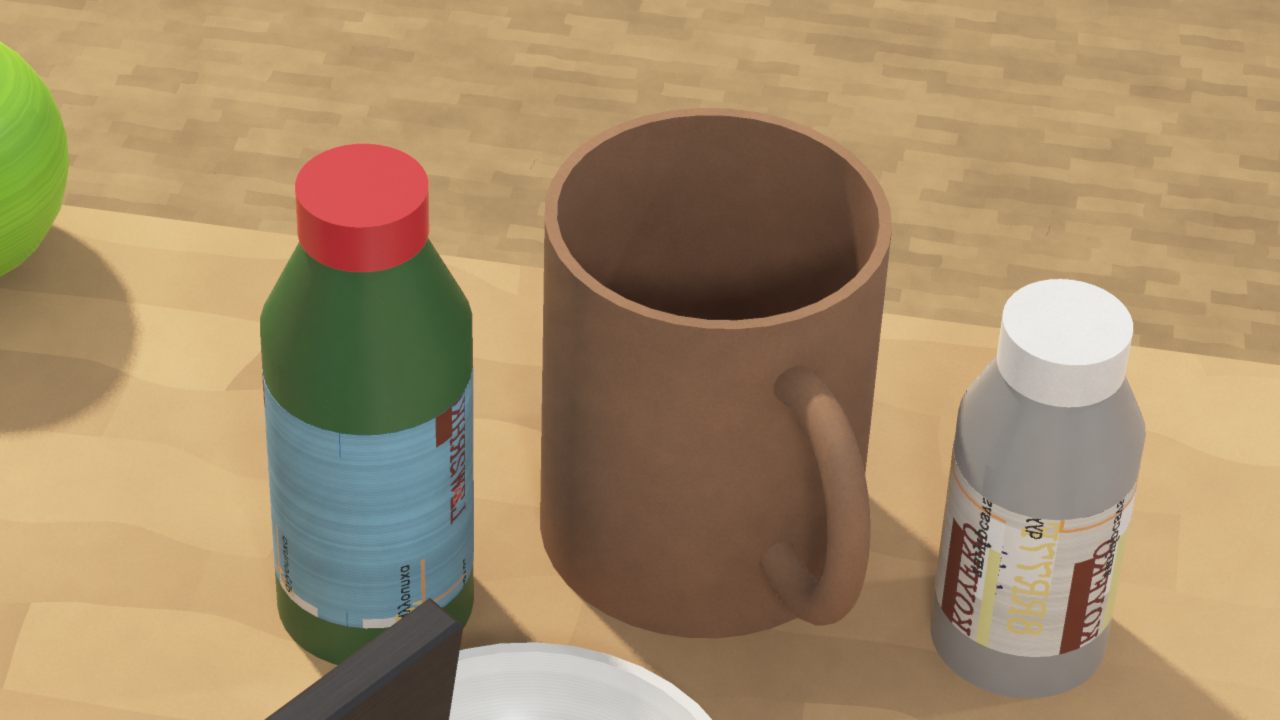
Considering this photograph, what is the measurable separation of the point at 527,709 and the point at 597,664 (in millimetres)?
21

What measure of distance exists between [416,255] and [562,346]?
55 mm

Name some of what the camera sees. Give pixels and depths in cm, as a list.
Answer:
- mug (703,405): 75.7 cm

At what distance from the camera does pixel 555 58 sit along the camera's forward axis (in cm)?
235.8

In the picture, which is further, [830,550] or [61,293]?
[61,293]

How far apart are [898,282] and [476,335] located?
131.0 cm

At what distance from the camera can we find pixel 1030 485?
751 millimetres

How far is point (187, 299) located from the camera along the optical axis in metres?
0.900

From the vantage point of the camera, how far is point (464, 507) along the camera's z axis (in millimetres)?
782

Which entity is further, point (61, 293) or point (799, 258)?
point (61, 293)

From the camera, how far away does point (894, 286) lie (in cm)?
218.0

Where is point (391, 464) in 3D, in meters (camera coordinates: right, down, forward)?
(-0.058, 0.024, 0.753)

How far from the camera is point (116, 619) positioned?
0.809m

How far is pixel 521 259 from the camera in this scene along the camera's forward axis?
7.181 feet

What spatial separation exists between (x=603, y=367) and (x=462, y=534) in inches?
2.32

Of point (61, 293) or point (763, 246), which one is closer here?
point (763, 246)

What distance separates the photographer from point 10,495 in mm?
840

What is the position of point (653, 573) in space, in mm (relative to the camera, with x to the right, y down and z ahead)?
(3, 53, 797)
